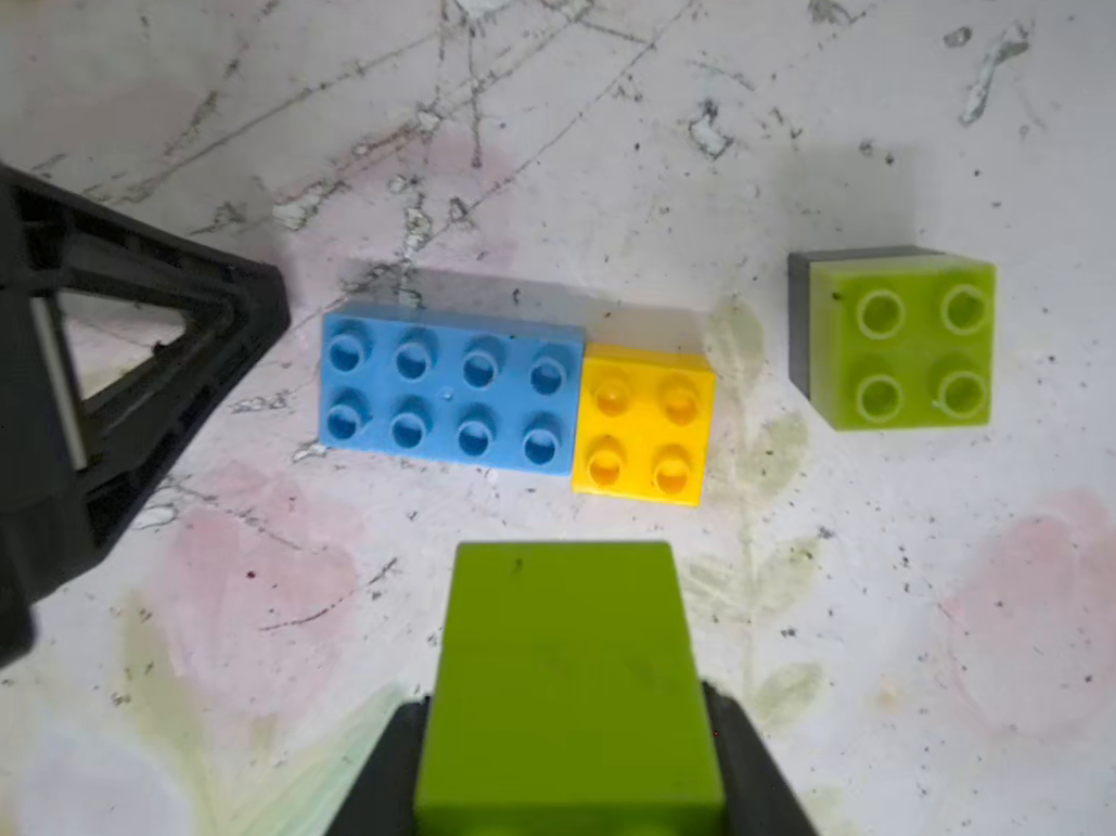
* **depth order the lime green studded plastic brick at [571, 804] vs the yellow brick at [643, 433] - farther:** the yellow brick
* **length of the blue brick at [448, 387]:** 0.06 m
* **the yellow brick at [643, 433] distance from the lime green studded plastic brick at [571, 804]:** 0.10 m
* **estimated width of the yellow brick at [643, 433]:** 0.03 m
